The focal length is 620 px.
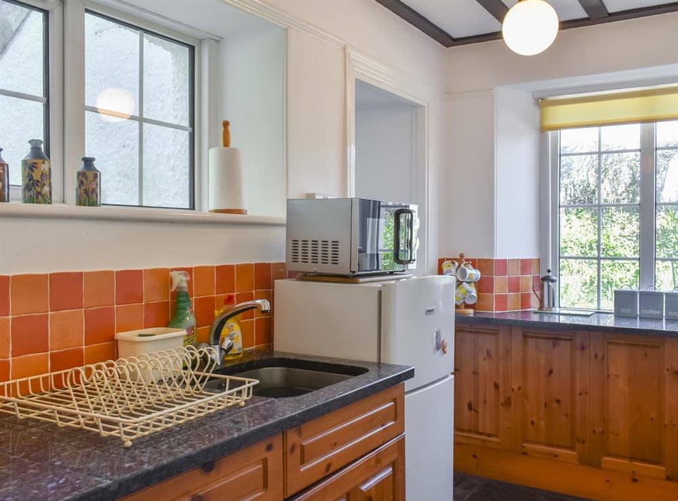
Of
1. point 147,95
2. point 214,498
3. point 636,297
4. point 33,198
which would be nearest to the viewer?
point 214,498

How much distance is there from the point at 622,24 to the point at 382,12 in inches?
50.5

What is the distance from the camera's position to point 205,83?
7.98 ft

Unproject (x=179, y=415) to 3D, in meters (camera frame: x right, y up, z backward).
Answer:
(-0.35, -0.36, -1.36)

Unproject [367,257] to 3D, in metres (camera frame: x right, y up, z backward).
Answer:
(0.10, -0.02, -2.16)

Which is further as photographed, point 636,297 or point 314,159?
point 636,297

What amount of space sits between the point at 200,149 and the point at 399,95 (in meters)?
1.21

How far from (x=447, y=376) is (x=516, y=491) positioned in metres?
1.04

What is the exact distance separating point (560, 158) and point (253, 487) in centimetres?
300

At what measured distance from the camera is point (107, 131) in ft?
6.72

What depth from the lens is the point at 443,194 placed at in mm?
3643

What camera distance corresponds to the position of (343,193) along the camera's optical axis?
2.72m

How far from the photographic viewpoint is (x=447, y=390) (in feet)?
8.09

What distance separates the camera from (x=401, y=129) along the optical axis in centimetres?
350

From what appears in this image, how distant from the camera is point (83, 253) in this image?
1.67 meters

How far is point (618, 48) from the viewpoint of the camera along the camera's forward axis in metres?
3.23

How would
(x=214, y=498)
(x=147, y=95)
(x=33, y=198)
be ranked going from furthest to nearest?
(x=147, y=95) → (x=33, y=198) → (x=214, y=498)

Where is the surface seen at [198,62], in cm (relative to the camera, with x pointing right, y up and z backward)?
(-56, 75, -244)

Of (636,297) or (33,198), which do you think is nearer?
(33,198)

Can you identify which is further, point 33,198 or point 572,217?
point 572,217

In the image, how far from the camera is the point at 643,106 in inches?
133

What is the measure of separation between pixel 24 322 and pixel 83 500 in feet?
2.37

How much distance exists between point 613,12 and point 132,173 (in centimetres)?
252
